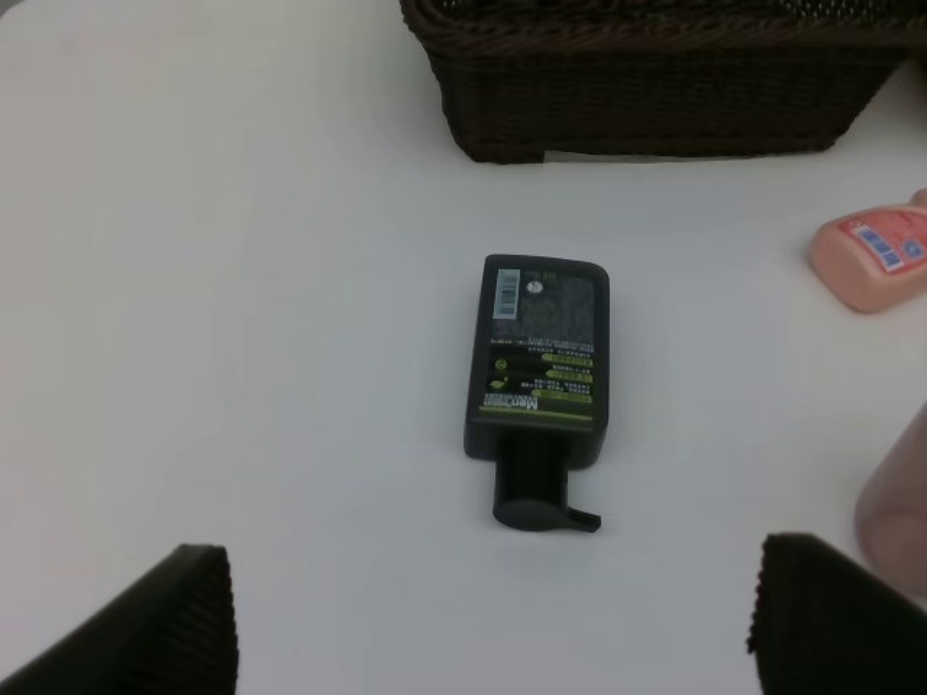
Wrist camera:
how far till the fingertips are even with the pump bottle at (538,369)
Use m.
The approach depth from the fingertips to the pump bottle at (538,369) is about 0.265 m.

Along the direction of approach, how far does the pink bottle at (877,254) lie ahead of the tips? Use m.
Measured along the approach axis, the fingertips are short of the pink bottle at (877,254) by 0.328 m.

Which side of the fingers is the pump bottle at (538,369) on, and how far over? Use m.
Lining my fingers up with the pump bottle at (538,369) takes a sideways move of 0.029 m to the right.

